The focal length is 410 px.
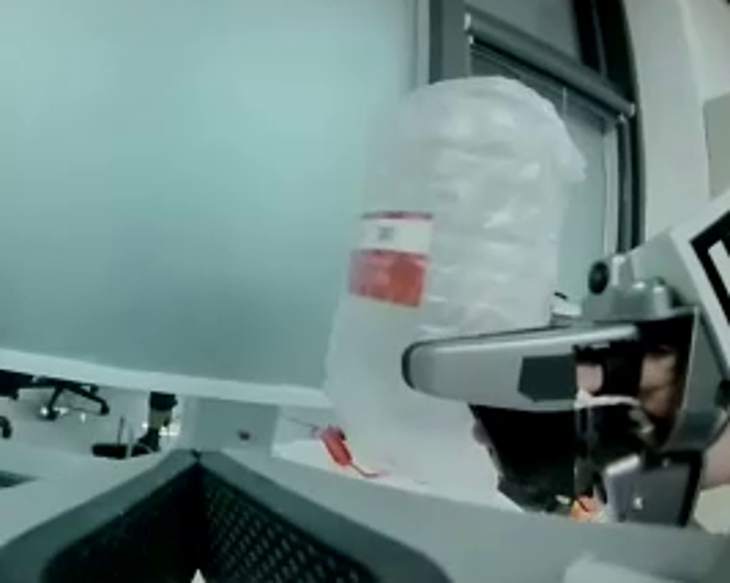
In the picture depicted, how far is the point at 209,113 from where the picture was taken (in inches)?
34.63

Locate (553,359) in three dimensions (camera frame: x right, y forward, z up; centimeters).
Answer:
(8.5, 19.4, -3.0)

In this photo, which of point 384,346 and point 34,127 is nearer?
point 384,346

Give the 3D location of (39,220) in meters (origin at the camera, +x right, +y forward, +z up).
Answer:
(-0.711, 0.712, 0.155)

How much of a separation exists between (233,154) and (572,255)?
1.18 meters

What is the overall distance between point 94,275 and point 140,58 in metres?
0.55

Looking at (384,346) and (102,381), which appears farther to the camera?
(102,381)

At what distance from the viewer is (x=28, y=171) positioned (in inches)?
27.04

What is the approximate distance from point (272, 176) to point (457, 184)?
0.63m

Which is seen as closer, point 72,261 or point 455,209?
point 455,209

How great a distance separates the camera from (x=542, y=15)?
4.988ft

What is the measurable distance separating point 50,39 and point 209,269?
27.74 inches

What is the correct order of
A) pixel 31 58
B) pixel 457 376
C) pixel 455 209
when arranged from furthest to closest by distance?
pixel 31 58, pixel 455 209, pixel 457 376

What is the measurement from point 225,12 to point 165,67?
0.23 metres

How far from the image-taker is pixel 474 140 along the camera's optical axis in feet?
1.45

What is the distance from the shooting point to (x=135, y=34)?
0.77 meters

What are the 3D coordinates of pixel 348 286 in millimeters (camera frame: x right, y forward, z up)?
(-20, 528, 7)

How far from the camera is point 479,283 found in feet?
1.49

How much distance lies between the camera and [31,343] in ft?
2.39

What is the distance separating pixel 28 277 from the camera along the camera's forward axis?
28.05 inches

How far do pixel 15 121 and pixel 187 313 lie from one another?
0.63m

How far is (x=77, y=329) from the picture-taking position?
2.559 ft

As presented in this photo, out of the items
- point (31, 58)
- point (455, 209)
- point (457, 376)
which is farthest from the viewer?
point (31, 58)
